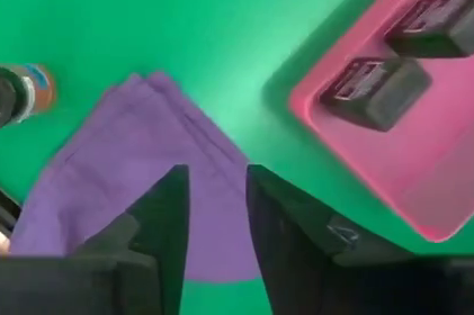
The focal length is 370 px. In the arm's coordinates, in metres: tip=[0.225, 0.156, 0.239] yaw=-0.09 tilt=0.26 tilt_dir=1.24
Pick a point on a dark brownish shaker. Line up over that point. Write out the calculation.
Dark brownish shaker: pixel (448, 23)
Spot straight below the gripper: (181, 112)
Error right in the image ≈ 0.206 m
Error up in the image ≈ 0.074 m
Image right, in the arm's axes = (cos(yaw), sin(yaw)) = (cos(-0.09), sin(-0.09)) = (0.996, -0.090)
Image up, in the arm's axes = (-sin(yaw), cos(yaw)) = (0.090, 0.996)
Move = error right · image right + error up · image up = 0.206 · (0.996, -0.090) + 0.074 · (0.090, 0.996) = (0.212, 0.055) m
Target = tip + move = (0.225, 0.156) + (0.212, 0.055) = (0.437, 0.211) m
Length of the move = √(0.212² + 0.055²) = 0.219 m
Lined up before moving (within 0.02 m)? 0.219 ≥ 0.02, so no
